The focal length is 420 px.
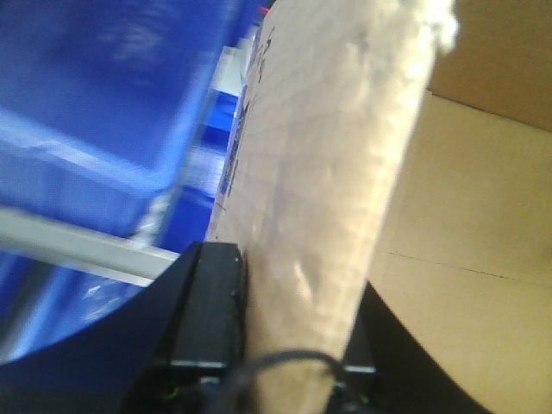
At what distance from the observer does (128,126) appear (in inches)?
24.92

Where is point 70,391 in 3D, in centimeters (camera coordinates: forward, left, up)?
(5.3, 2.4, -2.5)

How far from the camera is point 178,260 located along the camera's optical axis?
10.4 centimetres

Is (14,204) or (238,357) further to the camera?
(14,204)

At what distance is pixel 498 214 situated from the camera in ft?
1.142

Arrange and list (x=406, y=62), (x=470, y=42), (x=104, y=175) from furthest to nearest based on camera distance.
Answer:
(x=104, y=175), (x=470, y=42), (x=406, y=62)

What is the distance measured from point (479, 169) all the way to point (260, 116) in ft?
0.868

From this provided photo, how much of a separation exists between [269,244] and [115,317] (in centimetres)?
3.3

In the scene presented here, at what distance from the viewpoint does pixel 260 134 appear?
0.138 meters

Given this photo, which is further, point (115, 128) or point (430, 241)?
point (115, 128)

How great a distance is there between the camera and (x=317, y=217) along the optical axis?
7.1 centimetres

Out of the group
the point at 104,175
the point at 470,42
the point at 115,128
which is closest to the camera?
the point at 470,42

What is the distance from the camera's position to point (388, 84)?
0.063m

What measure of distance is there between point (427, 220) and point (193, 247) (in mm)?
269

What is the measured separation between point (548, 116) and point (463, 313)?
16.0 cm

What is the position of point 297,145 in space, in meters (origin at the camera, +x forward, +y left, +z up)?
(0.089, -0.007, 0.009)

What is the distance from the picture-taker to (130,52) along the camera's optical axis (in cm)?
71.4

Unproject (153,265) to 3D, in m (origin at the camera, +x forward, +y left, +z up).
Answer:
(0.534, 0.141, -0.097)

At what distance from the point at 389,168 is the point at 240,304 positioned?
0.151 ft

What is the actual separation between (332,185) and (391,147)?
0.011 meters

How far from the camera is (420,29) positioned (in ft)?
0.198

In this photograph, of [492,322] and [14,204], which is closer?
[492,322]

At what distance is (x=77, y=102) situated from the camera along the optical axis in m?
0.618
